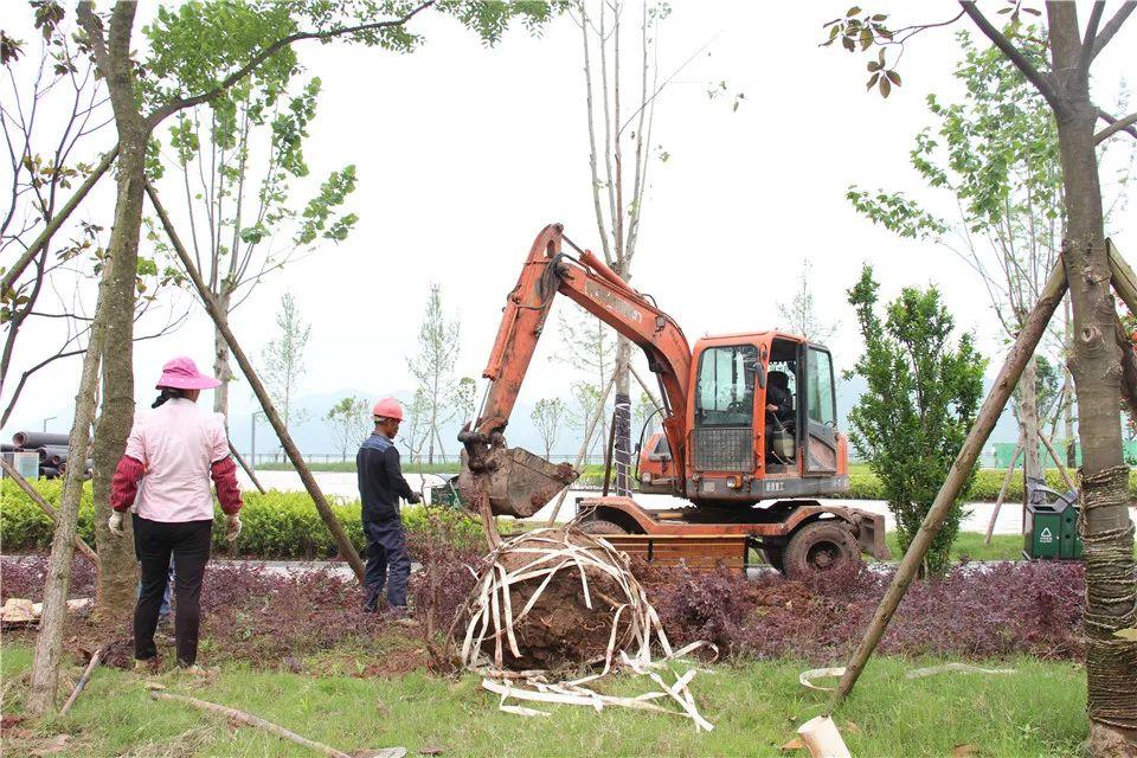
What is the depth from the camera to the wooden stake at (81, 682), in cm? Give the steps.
Edges: (104, 646), (62, 716)
Physical size parallel to the image plane ≈ 45.4 cm
Size in pixels = √((104 - 62)² + (716 - 646)²) = 82 px
Focal length ≈ 890 px
Distance = focal length × physical size / size in pixels = 890 × 45.4 / 82 = 492.8 cm
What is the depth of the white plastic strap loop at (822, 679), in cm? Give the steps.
Edges: (798, 676), (843, 676)
Physical size parallel to the image plane ≈ 24.8 cm
Size in pixels = 843 - 798 = 45 px
Distance = focal length × physical size / size in pixels = 890 × 24.8 / 45 = 490.5 cm
